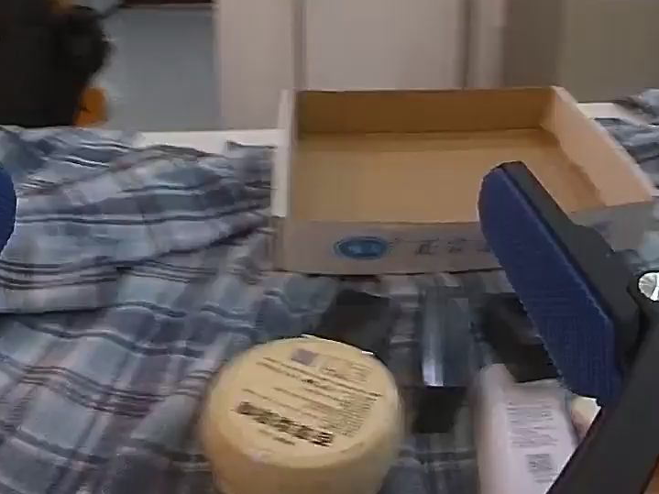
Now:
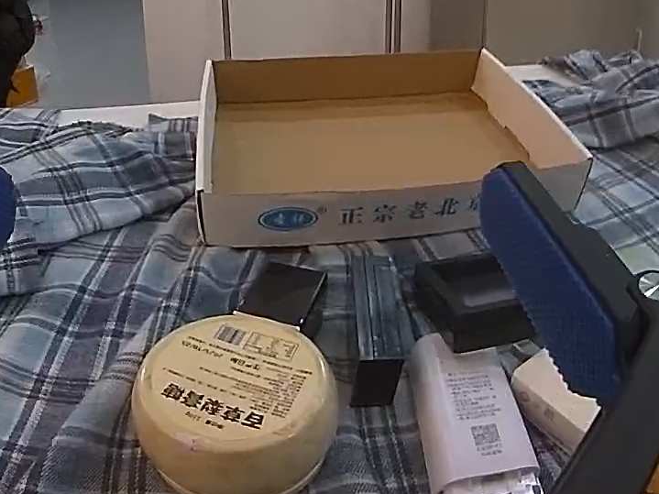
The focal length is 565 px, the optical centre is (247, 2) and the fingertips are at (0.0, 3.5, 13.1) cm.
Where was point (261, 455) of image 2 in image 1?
[327, 473]
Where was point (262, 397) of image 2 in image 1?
[332, 417]
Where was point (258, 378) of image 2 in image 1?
[329, 399]
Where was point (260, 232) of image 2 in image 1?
[335, 259]
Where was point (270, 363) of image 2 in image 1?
[342, 385]
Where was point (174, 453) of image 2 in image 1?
[243, 467]
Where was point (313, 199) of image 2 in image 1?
[387, 229]
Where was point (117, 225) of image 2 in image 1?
[194, 247]
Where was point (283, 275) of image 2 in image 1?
[356, 302]
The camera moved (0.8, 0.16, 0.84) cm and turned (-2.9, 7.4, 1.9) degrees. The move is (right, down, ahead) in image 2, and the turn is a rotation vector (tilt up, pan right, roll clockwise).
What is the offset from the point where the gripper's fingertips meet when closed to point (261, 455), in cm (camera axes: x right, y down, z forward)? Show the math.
In image 1: (327, 473)
Lens distortion: too large to triangulate
Estimated depth ~ 13.0 cm
Right of the camera ~ 0.4 cm
Down from the camera ~ 13.8 cm
From the fingertips = (right, down, depth) - fingertips = (0.4, 13.8, 13.0) - (0.0, 3.5, 13.1) = (0.4, 10.3, -0.1) cm
Would the fingertips close on that exact spot? no
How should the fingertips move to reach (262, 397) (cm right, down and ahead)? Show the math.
In image 1: (332, 417)
Lens distortion: too large to triangulate
Estimated depth ~ 15.0 cm
Right of the camera ~ 0.5 cm
Down from the camera ~ 12.8 cm
From the fingertips = (right, down, depth) - fingertips = (0.5, 12.8, 15.0) - (0.0, 3.5, 13.1) = (0.5, 9.3, 1.9) cm
Would the fingertips close on that exact spot? no
